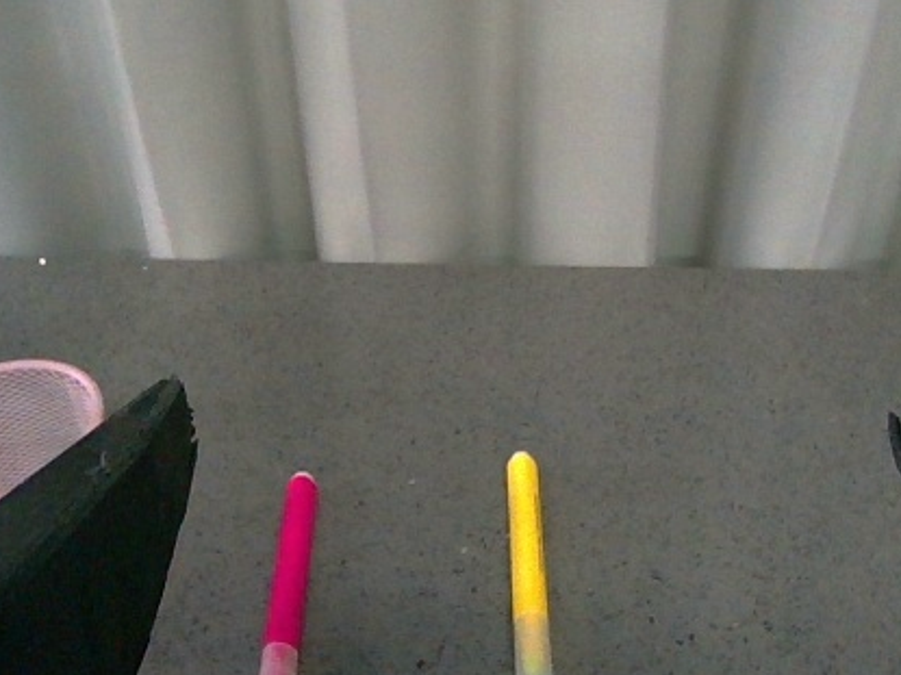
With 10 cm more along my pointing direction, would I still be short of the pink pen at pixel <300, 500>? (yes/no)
yes
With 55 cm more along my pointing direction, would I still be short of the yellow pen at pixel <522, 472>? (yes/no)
no
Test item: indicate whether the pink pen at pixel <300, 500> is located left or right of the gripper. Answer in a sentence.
Relative to the end effector, the pink pen at pixel <300, 500> falls on the left.
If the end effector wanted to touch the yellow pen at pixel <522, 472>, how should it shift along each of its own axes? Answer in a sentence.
It's 2.2 cm to the right, 27.2 cm down and 24.8 cm forward.
